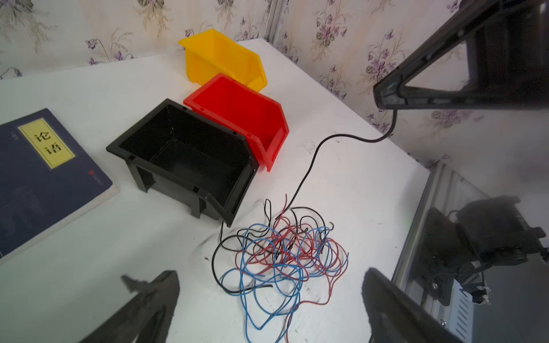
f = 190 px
Sideways adjustment for the red plastic bin @ <224, 100>?
(A) 10.1 cm to the right
(B) 10.1 cm to the left
-> B
sideways move needed to align with the black plastic bin @ <187, 157>?
(A) 15.1 cm to the right
(B) 15.1 cm to the left
-> B
How far is the red plastic bin @ <224, 100> from the tool's pointing line, up or down, in the wrist camera image?
(A) 2.3 cm up
(B) 2.3 cm down
-> A
What depth would a depth sensor at the camera report for the red plastic bin @ <224, 100>?
(A) 41.5 cm
(B) 70.5 cm
(C) 14.4 cm
(D) 24.5 cm
-> A
Along the line the hand is pointing, how far ahead of the fingertips does the dark blue book @ <54, 183> lie?
(A) 16.1 cm
(B) 27.7 cm
-> A
To grab the dark blue book @ <54, 183>, do I steer left or right?
(A) left
(B) right
-> A
